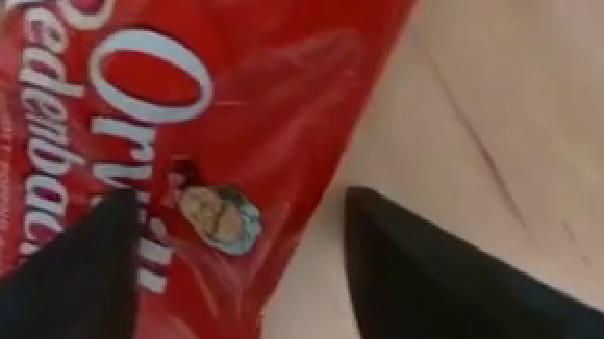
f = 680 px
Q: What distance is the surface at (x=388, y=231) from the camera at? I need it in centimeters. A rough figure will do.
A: roughly 9 centimetres
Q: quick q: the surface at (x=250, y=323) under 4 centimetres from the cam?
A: no
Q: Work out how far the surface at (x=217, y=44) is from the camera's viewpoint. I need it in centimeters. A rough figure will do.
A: roughly 8 centimetres
